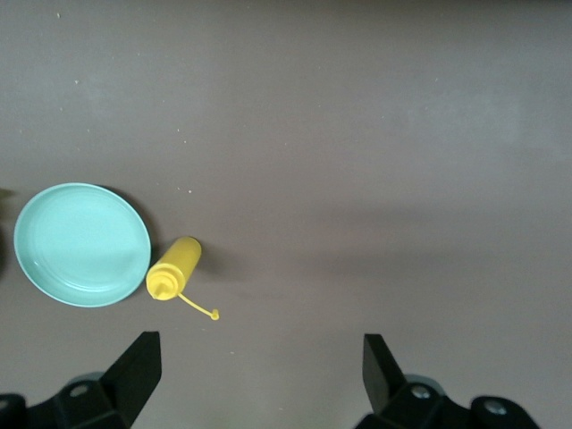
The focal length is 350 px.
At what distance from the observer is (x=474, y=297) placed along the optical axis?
2.073ft

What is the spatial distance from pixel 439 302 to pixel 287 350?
0.29 meters

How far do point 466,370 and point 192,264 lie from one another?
56.0 cm

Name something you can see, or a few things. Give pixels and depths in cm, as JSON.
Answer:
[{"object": "yellow mustard bottle", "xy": [174, 270], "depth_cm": 43.1}]

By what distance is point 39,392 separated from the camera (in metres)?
0.60

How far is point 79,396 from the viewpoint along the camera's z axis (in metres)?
0.10

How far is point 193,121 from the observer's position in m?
0.53

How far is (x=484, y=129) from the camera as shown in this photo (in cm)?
56.8

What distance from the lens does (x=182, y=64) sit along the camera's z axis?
50.8cm

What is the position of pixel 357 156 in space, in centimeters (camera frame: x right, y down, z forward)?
(11.1, -9.6, 55.9)

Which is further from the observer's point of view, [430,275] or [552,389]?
[552,389]

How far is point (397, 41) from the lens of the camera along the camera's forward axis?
0.53 m

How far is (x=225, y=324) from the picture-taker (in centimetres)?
60.2

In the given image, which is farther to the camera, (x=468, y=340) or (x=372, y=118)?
(x=468, y=340)

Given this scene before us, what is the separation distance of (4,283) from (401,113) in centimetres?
69.4

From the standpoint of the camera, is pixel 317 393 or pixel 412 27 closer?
pixel 412 27

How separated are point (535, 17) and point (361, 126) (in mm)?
321

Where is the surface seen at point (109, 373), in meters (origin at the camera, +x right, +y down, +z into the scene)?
(-0.060, 0.053, 0.116)
